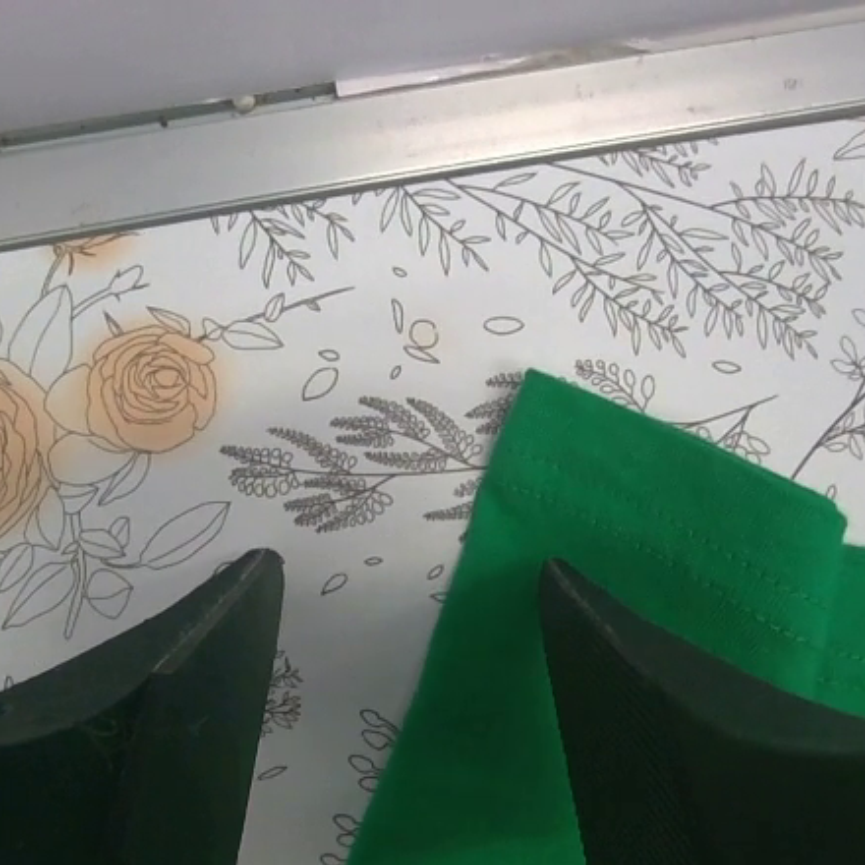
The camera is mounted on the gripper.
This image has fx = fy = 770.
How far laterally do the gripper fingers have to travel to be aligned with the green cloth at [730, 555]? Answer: Laterally, the green cloth at [730, 555] lies away from the gripper tips by 6.5 centimeters right.
